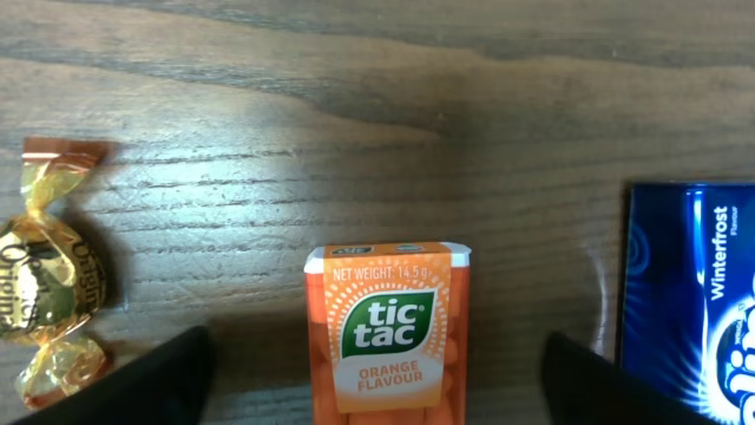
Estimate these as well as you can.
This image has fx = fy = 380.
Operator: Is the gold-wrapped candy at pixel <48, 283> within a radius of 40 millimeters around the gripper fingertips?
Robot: No
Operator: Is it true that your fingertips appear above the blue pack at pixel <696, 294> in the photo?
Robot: No
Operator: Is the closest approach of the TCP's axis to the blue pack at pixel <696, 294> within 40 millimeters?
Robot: No
